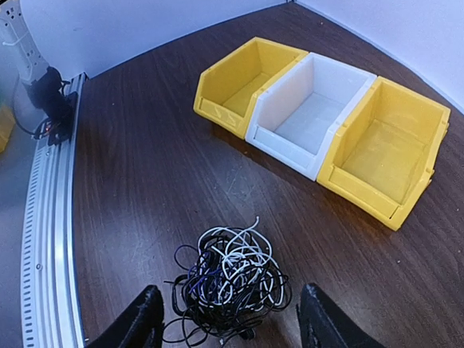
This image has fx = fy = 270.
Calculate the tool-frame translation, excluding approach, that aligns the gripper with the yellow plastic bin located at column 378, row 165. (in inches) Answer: It's 8.3 in right and 2.5 in down in the gripper's frame.
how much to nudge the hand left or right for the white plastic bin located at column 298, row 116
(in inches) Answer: Roughly 4.5 in right.
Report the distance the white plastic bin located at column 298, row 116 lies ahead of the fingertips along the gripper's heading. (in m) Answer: Around 0.359 m forward.
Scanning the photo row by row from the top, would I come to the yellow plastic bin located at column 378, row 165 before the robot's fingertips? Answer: Yes.
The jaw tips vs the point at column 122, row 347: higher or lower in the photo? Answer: In the photo, the jaw tips appear higher than the point at column 122, row 347.
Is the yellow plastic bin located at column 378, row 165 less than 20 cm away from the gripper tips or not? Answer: No.
